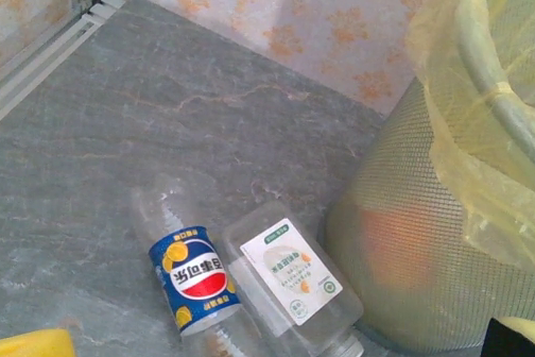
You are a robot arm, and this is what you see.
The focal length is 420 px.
Scanning the picture right to left like Arabic text, which would you reach first, the Pepsi-labelled bottle at (193, 281) or the white-labelled bottle at (293, 286)?
(1) the white-labelled bottle (2) the Pepsi-labelled bottle

(1)

Which direction, left or right, must x grow across the image so that the Pepsi-labelled bottle at (193, 281) gets a smaller x than the white-labelled bottle at (293, 286)?
(1) left (2) right

(2)

